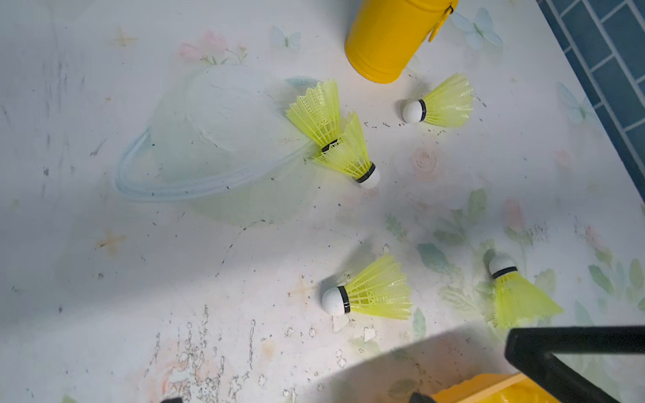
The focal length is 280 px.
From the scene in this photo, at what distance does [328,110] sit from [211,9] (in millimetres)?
197

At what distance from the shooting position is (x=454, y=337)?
1.075 feet

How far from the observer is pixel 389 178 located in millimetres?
375

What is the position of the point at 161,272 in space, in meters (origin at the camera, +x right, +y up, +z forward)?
(-0.147, -0.060, 0.241)

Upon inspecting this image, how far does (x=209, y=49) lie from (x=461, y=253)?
15.21 inches

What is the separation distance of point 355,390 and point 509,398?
15.2 cm

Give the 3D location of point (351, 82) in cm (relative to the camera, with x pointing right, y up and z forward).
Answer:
(3.6, 14.7, 41.1)

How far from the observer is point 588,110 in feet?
2.004

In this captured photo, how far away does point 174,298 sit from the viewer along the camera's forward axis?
0.237 m

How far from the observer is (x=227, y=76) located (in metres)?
0.343

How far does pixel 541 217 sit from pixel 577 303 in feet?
0.394

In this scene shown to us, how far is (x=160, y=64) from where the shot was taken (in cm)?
31.7

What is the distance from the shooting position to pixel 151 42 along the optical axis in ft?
1.059

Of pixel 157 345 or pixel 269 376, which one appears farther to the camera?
pixel 269 376

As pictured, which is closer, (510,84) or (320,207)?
(320,207)

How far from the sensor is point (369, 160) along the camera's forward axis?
339 millimetres

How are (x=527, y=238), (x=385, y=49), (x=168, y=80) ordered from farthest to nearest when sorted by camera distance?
(x=527, y=238) → (x=385, y=49) → (x=168, y=80)

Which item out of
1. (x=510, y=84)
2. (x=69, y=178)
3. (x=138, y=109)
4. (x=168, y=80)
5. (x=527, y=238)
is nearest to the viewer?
(x=69, y=178)

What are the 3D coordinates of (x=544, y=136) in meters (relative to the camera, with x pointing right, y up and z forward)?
(0.366, 0.096, 0.529)

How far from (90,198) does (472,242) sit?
1.425ft

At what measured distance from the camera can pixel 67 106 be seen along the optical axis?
0.866ft

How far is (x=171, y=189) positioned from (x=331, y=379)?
9.27 inches

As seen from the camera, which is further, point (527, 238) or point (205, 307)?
point (527, 238)
